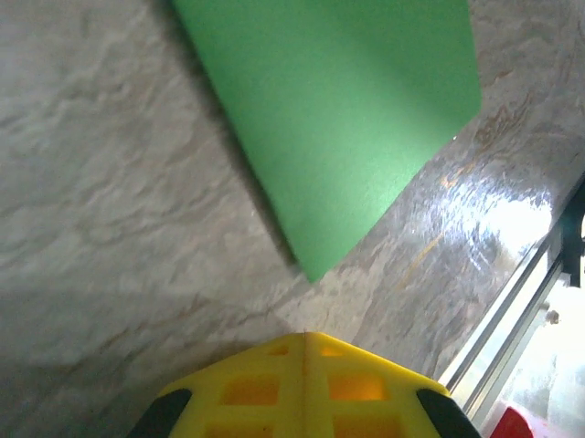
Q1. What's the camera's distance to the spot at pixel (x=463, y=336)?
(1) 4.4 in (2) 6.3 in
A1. (2) 6.3 in

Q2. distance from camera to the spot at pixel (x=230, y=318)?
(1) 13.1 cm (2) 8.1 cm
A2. (2) 8.1 cm

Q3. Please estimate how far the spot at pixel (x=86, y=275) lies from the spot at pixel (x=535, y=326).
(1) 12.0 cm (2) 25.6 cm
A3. (2) 25.6 cm

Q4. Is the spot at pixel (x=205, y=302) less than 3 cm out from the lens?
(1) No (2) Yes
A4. (1) No

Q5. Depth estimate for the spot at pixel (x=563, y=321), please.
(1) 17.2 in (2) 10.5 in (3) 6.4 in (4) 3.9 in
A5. (2) 10.5 in

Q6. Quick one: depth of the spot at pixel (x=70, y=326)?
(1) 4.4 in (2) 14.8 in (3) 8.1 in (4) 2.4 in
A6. (4) 2.4 in

